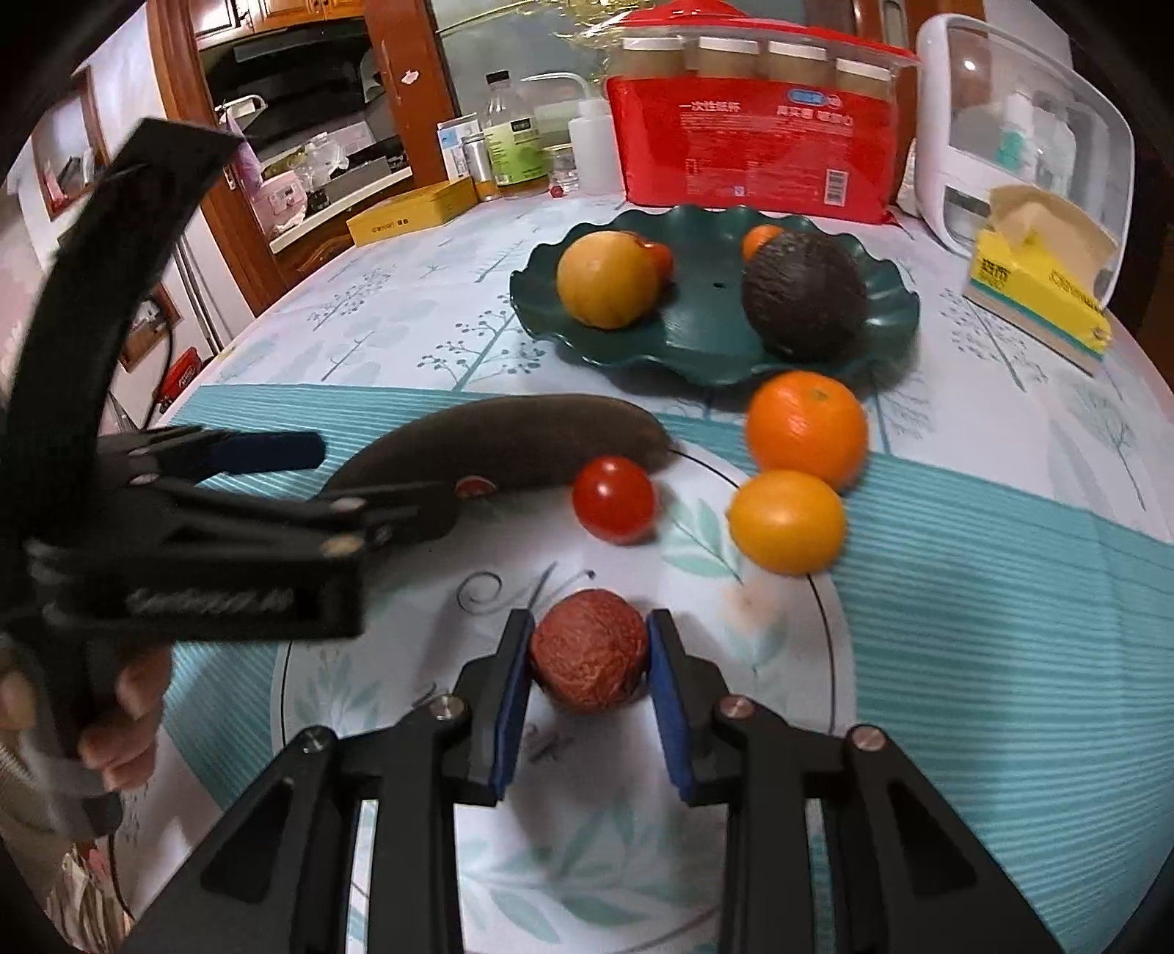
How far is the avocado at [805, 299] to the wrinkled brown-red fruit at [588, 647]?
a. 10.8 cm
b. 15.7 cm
b.
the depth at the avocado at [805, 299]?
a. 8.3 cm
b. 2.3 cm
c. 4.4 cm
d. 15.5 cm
d.
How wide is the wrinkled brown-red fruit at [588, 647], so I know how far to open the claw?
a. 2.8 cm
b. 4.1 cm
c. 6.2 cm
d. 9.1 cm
a.
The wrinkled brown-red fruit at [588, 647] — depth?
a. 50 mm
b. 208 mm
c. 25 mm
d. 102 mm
d.
